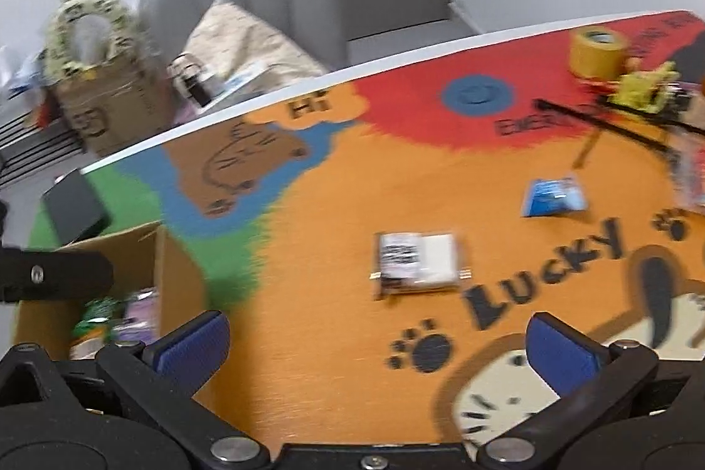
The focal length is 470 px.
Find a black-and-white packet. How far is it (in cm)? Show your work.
Location: (418, 259)
Edges: (375, 266), (461, 255)
Apparent size = sqrt((461 - 375)^2 + (266 - 255)^2) = 87 px
Physical size ≈ 7.7 cm
Distance from the camera = focal length * physical size / apparent size = 470 * 7.7 / 87 = 41.6 cm
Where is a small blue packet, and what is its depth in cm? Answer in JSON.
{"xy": [554, 197], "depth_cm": 42.3}
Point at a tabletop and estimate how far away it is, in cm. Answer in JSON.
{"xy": [336, 190], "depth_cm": 50.6}
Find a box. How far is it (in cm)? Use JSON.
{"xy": [160, 265], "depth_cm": 33.9}
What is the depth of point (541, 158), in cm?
49.6
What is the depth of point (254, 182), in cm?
53.3
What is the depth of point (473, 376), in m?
0.351
